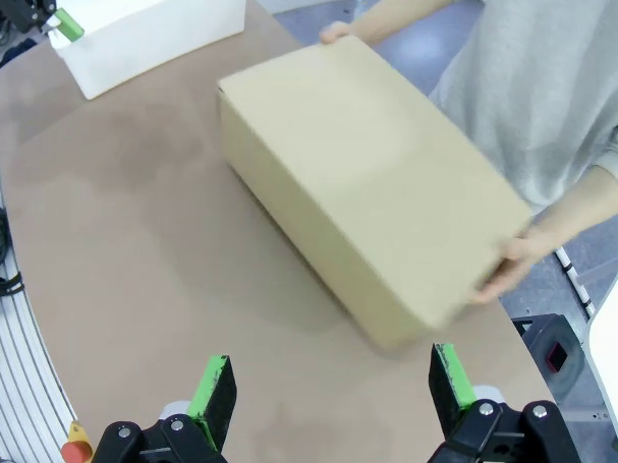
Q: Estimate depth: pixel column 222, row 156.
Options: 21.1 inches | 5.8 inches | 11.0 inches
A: 21.1 inches
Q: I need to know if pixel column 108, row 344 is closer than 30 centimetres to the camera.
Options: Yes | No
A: No
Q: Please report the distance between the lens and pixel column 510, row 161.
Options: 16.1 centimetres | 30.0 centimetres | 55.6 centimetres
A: 55.6 centimetres
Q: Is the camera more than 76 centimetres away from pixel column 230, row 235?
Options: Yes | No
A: No
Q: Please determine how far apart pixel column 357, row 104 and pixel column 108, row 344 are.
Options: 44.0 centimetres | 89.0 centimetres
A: 44.0 centimetres
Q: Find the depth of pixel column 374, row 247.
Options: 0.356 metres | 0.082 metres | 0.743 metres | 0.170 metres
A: 0.356 metres
